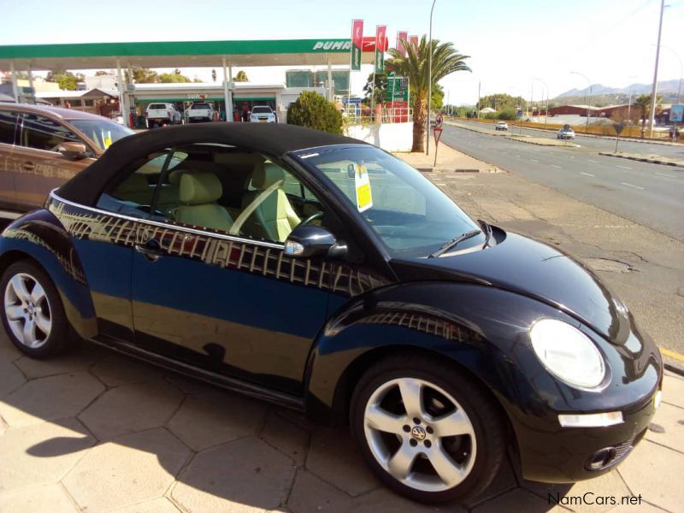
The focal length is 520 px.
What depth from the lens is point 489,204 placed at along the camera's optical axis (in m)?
11.8

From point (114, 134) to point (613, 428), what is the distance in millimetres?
7198

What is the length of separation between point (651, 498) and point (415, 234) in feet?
5.31

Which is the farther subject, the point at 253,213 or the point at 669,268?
the point at 669,268

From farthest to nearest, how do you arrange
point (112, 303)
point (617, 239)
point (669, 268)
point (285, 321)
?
point (617, 239) → point (669, 268) → point (112, 303) → point (285, 321)

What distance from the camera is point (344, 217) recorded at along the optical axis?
241cm

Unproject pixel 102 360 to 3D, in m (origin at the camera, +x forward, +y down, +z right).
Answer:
(3.56, 0.70, -1.63)

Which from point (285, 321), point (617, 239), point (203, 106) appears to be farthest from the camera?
point (203, 106)

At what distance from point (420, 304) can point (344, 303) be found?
1.17 ft

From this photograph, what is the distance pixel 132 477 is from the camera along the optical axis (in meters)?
2.42

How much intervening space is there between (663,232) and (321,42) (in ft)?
90.4

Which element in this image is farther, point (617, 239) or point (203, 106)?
point (203, 106)

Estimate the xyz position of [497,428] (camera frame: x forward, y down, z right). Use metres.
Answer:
(2.02, 0.66, 0.60)

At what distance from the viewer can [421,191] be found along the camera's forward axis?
3.35 m

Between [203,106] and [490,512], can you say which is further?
[203,106]

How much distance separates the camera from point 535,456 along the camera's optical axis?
1994 mm

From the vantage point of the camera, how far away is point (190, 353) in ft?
9.18

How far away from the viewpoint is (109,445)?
2641mm

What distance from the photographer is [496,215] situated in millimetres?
10289

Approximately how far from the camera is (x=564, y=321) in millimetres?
2152

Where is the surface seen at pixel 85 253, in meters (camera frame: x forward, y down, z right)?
(3.07, -0.02, -1.50)

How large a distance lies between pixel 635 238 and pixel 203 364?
26.3 ft

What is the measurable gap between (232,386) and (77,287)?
1194 millimetres
